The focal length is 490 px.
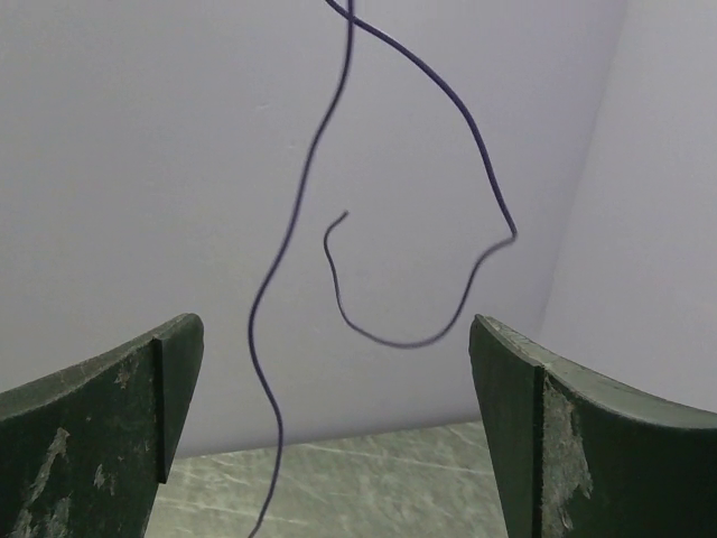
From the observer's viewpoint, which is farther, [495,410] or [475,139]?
[475,139]

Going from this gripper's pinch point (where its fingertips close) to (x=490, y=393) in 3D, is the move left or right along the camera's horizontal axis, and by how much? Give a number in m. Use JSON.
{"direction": "right", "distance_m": 0.041}

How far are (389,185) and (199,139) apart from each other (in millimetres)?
231

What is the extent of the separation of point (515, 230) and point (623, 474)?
2.197 feet

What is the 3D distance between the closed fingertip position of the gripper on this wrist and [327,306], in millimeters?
502

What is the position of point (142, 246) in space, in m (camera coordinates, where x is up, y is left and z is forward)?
(0.026, 0.243, 0.543)

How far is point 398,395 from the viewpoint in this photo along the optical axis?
0.75 m

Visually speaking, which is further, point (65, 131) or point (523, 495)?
point (65, 131)

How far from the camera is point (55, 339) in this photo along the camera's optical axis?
553 millimetres

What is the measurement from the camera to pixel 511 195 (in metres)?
0.68

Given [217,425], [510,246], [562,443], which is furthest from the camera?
[510,246]

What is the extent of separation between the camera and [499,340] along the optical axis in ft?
0.39

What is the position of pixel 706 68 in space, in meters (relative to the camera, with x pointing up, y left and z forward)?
(0.219, -0.381, 0.529)

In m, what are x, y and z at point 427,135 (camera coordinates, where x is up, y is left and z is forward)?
(0.165, -0.085, 0.600)

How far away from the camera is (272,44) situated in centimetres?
50.6

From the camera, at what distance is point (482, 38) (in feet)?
1.89

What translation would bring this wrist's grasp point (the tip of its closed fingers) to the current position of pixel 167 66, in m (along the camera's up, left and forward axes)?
(0.221, 0.185, 0.333)

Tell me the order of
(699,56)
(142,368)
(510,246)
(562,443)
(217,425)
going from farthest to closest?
(510,246)
(217,425)
(699,56)
(142,368)
(562,443)

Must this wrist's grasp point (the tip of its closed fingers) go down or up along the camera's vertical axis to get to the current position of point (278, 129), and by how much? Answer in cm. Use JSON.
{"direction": "up", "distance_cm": 17.4}

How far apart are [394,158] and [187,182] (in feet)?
0.81

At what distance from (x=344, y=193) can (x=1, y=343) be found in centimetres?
42.6

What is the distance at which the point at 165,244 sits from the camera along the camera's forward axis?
551mm

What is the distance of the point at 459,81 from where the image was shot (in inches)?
23.10

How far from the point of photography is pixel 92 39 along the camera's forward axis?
45.3 cm

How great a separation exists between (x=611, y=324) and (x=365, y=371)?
0.34 meters

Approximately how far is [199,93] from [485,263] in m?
0.44

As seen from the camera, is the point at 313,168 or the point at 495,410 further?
the point at 313,168
